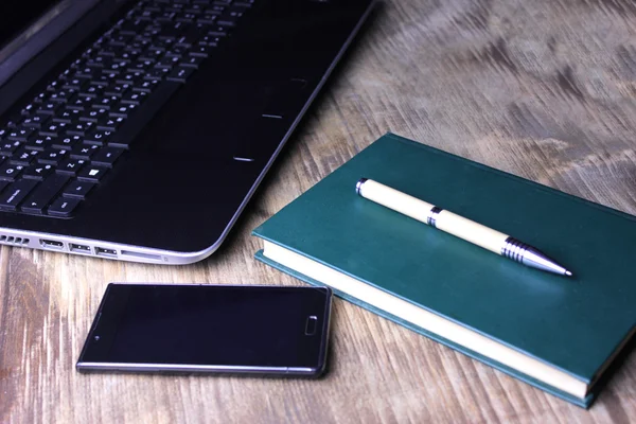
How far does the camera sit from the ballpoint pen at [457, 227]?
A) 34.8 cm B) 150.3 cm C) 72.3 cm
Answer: C
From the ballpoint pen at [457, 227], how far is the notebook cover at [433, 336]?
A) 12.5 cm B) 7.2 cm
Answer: B
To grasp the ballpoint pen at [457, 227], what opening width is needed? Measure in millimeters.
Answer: 12 mm
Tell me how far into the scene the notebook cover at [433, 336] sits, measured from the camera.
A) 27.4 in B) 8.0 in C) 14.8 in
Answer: A
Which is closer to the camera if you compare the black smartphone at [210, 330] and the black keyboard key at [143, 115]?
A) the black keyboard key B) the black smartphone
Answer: B
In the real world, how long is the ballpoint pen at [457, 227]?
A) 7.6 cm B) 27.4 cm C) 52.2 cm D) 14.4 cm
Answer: D
